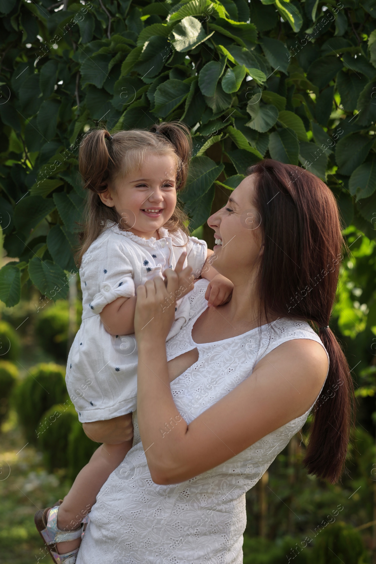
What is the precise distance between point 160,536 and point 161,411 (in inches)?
13.5

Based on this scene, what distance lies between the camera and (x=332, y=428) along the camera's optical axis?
1.38 meters

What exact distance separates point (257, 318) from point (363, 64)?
36.7 inches

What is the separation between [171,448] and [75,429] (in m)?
3.65

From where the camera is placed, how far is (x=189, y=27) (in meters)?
1.34

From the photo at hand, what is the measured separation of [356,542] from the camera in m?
2.73

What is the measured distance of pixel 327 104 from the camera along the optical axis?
1651 mm

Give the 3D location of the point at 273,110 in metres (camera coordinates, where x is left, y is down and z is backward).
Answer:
(-0.26, -0.53, -1.46)

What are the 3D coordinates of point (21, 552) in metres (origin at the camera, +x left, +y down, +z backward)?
(1.55, 2.51, -4.43)

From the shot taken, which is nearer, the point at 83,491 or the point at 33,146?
the point at 83,491

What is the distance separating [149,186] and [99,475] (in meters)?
0.86

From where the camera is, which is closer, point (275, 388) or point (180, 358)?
point (275, 388)

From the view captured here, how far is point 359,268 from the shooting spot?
2590 mm

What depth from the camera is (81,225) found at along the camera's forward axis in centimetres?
157

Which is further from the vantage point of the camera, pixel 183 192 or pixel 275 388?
pixel 183 192

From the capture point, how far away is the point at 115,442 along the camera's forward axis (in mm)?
1357

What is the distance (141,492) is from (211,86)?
1.11 meters

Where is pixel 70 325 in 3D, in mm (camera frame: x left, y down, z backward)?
(1989, 728, -8047)

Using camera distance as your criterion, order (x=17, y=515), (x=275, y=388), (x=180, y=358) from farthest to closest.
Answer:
(x=17, y=515) → (x=180, y=358) → (x=275, y=388)

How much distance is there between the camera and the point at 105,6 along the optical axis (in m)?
1.67

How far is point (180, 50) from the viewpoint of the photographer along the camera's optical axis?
1.33m

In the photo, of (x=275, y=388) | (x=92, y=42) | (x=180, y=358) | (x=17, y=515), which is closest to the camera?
(x=275, y=388)

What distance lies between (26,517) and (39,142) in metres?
4.57
